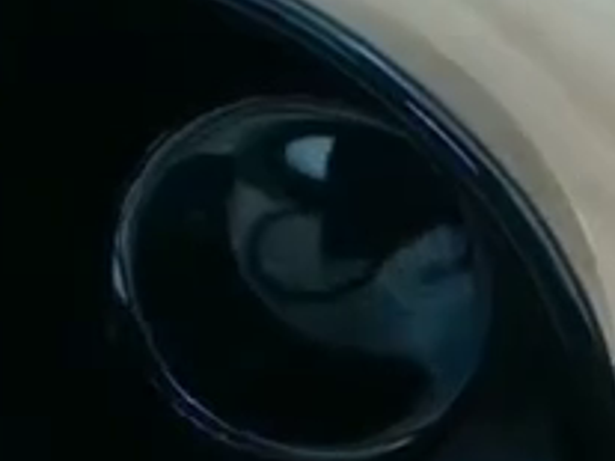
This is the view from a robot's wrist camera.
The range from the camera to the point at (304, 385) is 7 in.
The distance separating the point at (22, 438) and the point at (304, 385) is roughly 2 in.
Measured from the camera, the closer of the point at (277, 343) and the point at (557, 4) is the point at (277, 343).
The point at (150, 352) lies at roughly 8 in from the camera.
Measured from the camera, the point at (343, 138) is 7 in away.
